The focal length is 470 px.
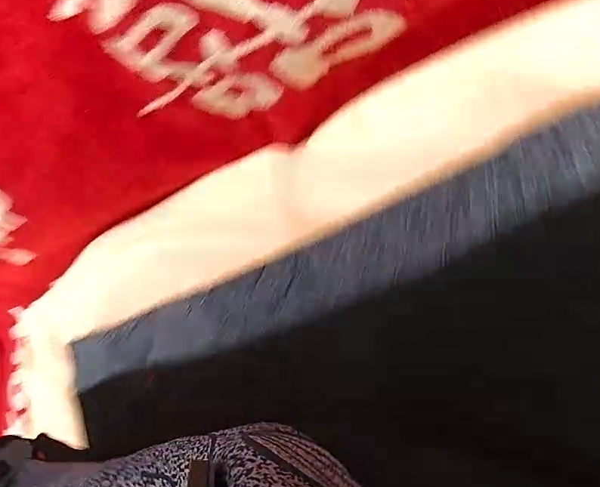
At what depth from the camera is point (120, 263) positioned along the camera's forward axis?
0.375 m

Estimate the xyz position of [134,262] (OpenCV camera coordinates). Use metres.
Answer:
(-0.132, 0.013, 0.361)

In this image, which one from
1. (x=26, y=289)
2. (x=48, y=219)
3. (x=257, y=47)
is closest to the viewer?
(x=257, y=47)

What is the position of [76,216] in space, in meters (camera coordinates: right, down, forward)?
(-0.187, -0.030, 0.367)

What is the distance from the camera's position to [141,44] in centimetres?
22.0

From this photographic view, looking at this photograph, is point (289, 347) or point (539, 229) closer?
point (539, 229)

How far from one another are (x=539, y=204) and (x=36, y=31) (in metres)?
0.245

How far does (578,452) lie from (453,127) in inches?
5.44

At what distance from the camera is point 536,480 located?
13.9 centimetres

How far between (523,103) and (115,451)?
1.193ft

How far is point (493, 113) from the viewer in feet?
0.594

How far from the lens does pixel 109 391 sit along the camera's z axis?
1.132 ft

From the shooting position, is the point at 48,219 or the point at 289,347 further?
the point at 48,219

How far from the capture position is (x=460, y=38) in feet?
0.649

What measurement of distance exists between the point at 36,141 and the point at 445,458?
30.9cm

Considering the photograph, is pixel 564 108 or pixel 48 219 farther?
pixel 48 219

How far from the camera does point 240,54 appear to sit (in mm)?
227

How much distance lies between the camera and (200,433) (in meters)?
0.268

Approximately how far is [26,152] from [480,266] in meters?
0.296

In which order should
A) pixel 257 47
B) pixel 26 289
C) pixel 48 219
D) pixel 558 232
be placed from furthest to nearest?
pixel 26 289 → pixel 48 219 → pixel 257 47 → pixel 558 232

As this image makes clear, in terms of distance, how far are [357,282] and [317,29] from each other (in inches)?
4.83

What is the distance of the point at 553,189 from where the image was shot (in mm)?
157

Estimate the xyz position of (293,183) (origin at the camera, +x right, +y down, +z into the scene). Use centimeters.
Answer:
(-0.3, -3.4, 26.7)
